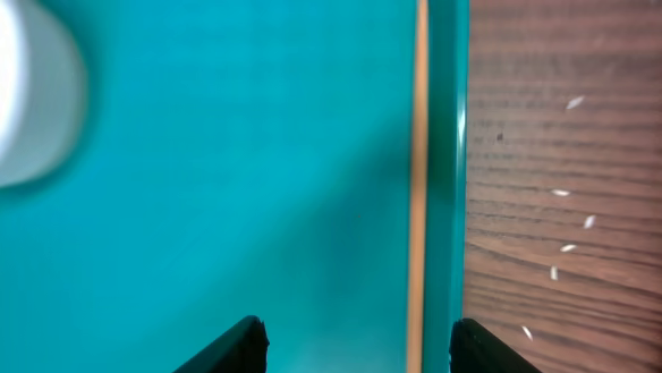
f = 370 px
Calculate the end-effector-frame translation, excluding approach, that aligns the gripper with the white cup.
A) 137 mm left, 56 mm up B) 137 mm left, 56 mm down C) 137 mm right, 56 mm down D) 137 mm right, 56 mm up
A
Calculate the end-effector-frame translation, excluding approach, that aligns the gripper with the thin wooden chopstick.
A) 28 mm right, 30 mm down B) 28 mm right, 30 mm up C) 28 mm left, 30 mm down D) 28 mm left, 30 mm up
B
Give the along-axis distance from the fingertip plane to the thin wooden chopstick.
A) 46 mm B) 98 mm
B
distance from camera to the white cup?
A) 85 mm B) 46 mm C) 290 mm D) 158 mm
D
